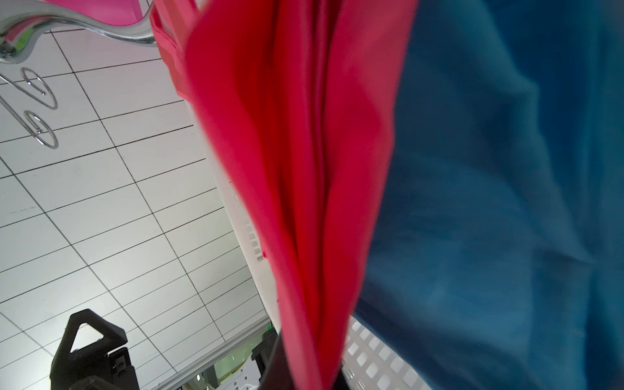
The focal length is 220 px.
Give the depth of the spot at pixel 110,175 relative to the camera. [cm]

48.1 cm

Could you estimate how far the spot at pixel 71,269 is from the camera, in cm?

50.1 cm

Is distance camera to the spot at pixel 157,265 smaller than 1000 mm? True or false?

true

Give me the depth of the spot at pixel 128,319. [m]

0.602 m

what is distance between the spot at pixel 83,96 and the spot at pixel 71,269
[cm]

36.4 cm

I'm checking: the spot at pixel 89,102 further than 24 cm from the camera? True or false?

true

